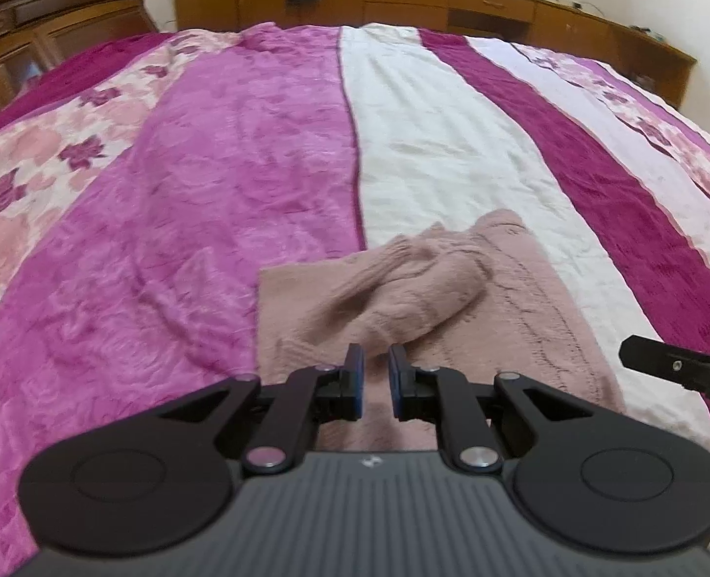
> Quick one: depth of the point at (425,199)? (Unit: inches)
Depth: 15.8 inches.
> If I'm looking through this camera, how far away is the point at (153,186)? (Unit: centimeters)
Approximately 38.9 centimeters.
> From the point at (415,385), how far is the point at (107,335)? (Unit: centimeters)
Somewhere around 28.1 centimeters.
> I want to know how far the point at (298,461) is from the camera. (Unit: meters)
Approximately 0.062 meters.
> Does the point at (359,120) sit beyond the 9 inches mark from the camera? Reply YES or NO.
YES
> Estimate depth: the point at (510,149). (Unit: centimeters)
It's about 48.8 centimeters away.
